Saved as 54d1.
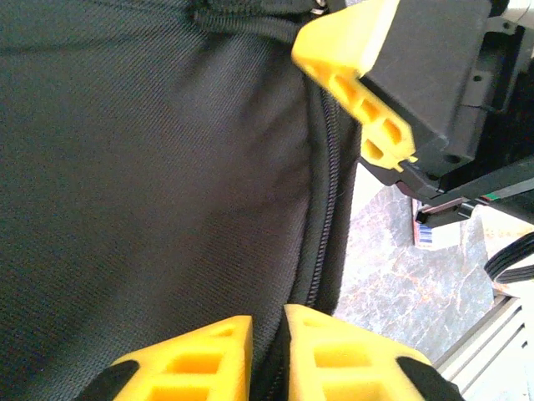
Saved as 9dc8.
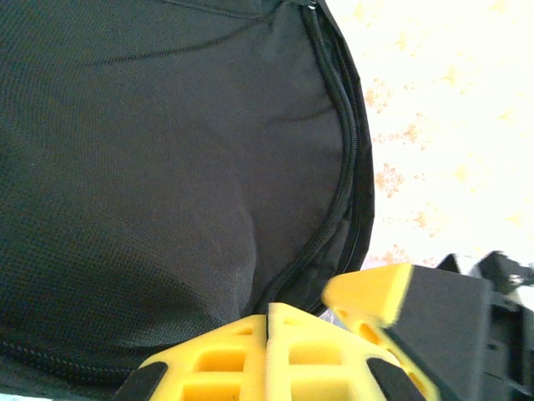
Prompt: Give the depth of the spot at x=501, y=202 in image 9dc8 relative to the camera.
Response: 45.1 cm

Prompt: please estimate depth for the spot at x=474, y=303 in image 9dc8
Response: 13.1 cm

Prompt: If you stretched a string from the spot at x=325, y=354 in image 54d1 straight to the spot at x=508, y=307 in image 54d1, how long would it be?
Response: 56.1 cm

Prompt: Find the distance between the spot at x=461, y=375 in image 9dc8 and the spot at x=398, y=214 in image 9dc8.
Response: 46.7 cm

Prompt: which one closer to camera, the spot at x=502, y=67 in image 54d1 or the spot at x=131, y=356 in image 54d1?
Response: The spot at x=131, y=356 in image 54d1

